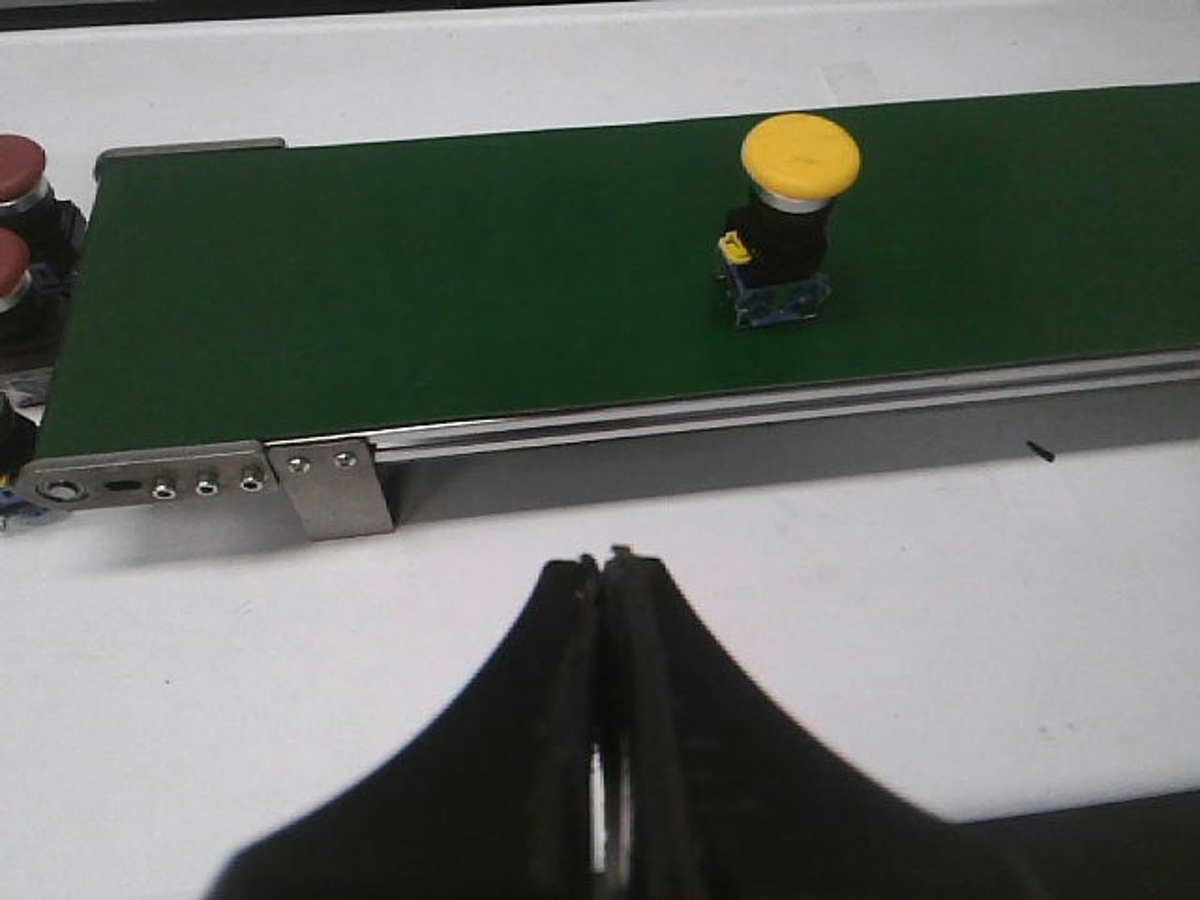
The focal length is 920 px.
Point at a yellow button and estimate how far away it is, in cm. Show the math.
Pixel: (797, 154)
Edges: (743, 156), (859, 156)
Span in pixels = 859 - 743 = 116 px
True span ≈ 3.8 cm
Depth = focal length · true span / span in pixels = 920 · 3.8 / 116 = 30.1 cm
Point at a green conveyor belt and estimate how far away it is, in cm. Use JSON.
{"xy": [368, 285], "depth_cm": 35.4}
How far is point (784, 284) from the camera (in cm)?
33.1
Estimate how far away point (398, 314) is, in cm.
34.7
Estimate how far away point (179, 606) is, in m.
0.352
